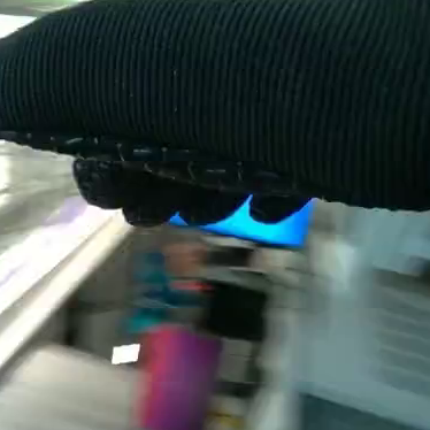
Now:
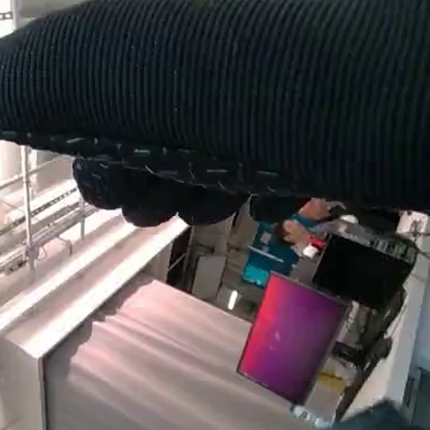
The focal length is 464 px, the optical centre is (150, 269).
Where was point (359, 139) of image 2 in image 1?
on the gripper
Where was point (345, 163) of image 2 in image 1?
on the gripper
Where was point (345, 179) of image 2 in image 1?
on the gripper
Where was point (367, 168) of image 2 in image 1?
on the gripper
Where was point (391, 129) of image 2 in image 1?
on the gripper
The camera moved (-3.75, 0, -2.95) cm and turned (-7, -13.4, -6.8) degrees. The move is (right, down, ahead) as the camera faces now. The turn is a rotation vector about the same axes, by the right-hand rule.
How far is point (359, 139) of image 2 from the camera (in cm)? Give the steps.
Match in image 1: it moves with the camera, so can't triangulate
Depth by eye ≈ 6.4 cm
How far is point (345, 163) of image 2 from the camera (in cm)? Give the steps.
Match in image 1: it moves with the camera, so can't triangulate
Depth by eye ≈ 6.6 cm
